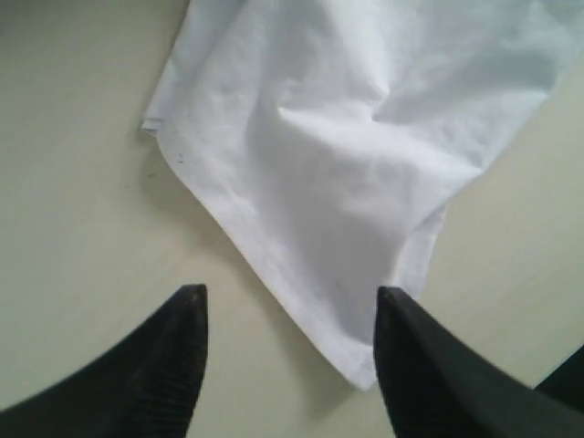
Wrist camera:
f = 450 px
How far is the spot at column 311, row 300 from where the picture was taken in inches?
The spot at column 311, row 300 sits about 10.8 in away.
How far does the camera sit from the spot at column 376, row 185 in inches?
Its depth is about 10.2 in.
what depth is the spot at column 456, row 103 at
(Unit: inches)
Close to 11.1 in.
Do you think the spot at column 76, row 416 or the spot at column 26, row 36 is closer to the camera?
The spot at column 76, row 416 is in front.
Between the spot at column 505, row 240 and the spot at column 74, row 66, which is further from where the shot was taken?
The spot at column 74, row 66, it's more distant.
